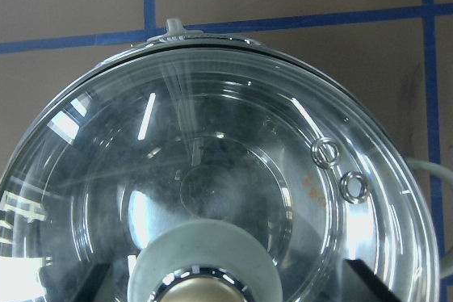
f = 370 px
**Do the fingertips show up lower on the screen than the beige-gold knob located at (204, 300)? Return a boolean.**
false

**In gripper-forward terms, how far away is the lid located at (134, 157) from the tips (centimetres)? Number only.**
6.4

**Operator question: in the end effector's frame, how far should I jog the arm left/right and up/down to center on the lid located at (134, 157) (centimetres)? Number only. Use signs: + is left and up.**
[4.9, 3.8]

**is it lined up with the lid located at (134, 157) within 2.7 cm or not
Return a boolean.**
false

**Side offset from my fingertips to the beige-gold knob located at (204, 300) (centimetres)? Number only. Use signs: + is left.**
0.9

